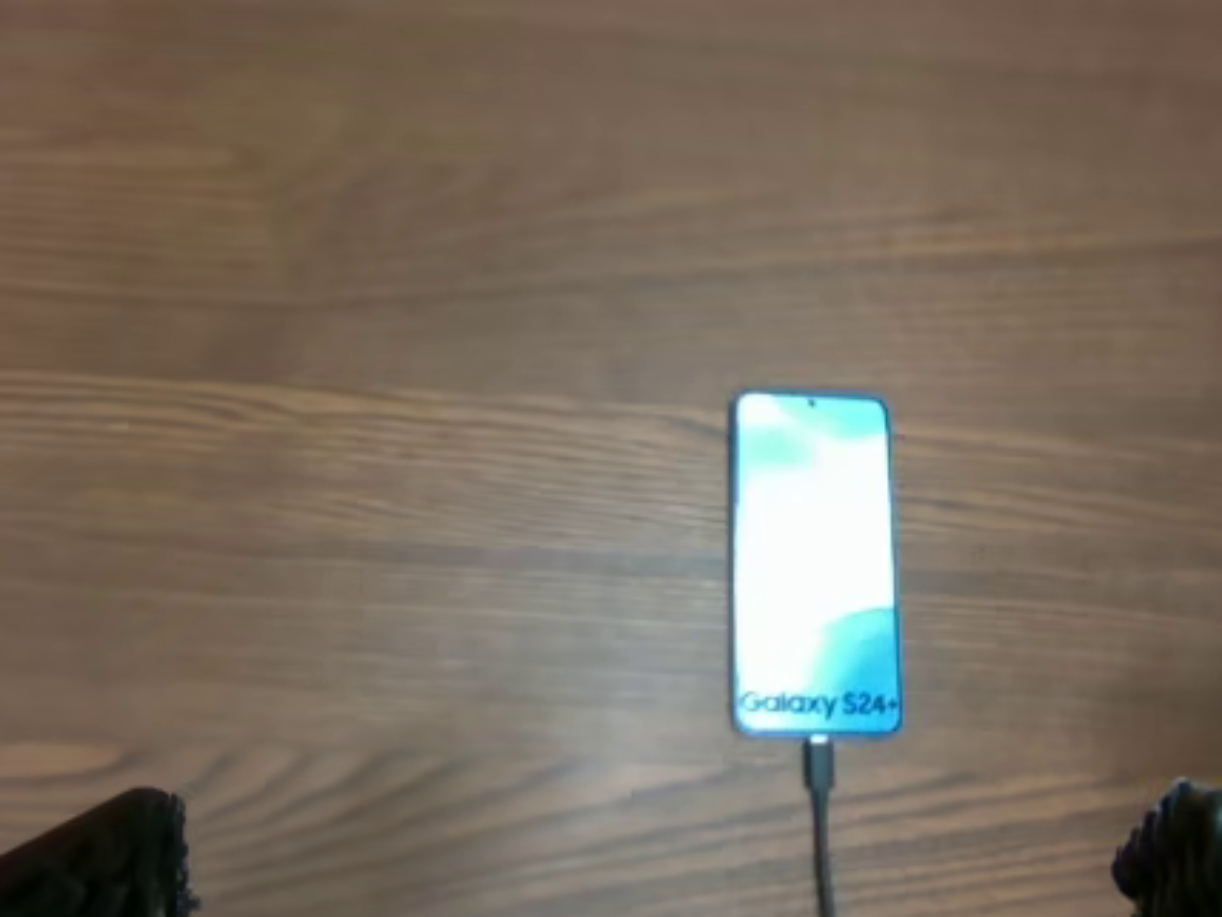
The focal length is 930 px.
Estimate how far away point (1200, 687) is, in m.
0.44
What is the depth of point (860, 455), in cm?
43.7
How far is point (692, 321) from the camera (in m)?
0.45
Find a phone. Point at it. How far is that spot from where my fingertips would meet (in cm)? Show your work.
Where the fingertips would meet: at (624, 844), depth: about 9.5 cm
Phone: at (817, 647), depth: about 41.4 cm
Ahead = object depth - fingertip depth = 41.4 - 9.5 = 31.9 cm
Right of the fingertips: about 8.3 cm
Down from the fingertips: about 2.5 cm
Total distance = sqrt(ahead^2 + right^2 + down^2) = sqrt(31.9^2 + 8.3^2 + 2.5^2) = 33.1 cm
